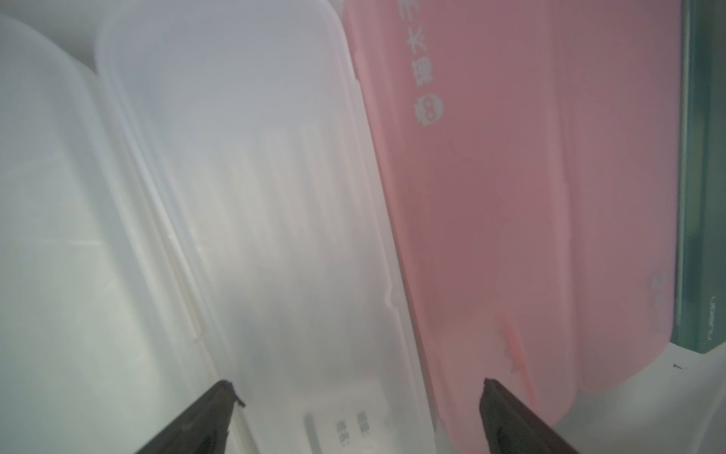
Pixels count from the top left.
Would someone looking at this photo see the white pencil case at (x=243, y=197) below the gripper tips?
no
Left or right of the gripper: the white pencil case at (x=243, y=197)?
left
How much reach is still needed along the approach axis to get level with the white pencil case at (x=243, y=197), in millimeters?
30 mm
